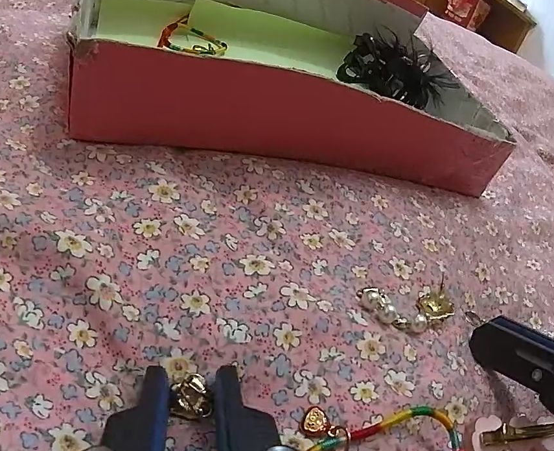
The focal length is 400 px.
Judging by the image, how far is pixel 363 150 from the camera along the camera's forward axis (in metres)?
0.20

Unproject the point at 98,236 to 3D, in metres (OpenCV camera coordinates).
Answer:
(-0.060, 0.003, 0.126)

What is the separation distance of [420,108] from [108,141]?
0.23 meters

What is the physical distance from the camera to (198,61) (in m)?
0.14

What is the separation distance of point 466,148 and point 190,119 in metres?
0.16

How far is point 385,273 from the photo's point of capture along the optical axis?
0.17 meters

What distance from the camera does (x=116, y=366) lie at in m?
0.10

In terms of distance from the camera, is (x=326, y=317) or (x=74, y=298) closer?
(x=74, y=298)

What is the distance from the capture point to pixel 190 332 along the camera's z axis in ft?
0.39

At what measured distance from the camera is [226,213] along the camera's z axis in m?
0.16

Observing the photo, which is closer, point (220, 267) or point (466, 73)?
point (220, 267)

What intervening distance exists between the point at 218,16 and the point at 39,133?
17.6cm

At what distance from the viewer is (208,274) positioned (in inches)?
5.28

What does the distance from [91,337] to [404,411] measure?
10.5 centimetres

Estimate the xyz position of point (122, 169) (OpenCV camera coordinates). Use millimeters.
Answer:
(-61, -24, 150)

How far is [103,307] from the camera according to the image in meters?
0.11

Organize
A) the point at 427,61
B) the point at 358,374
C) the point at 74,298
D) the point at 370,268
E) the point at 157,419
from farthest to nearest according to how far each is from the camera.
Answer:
1. the point at 427,61
2. the point at 370,268
3. the point at 358,374
4. the point at 74,298
5. the point at 157,419
